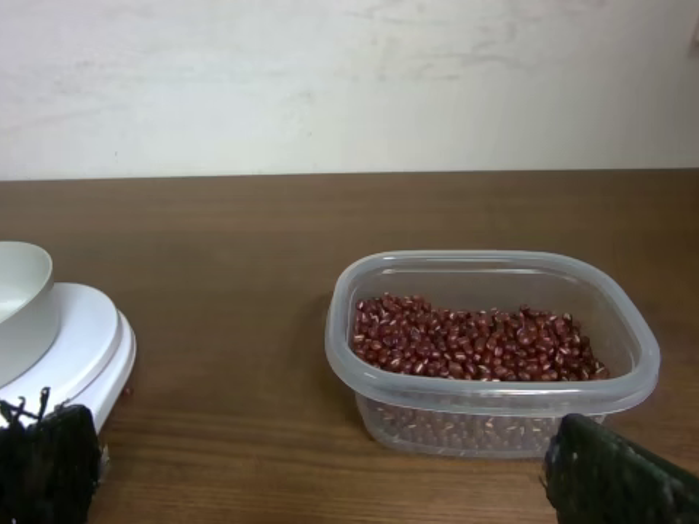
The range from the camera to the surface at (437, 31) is 51.9 centimeters.
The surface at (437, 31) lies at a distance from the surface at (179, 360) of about 43.2 centimeters.
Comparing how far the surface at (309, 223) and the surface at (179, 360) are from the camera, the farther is the surface at (309, 223).
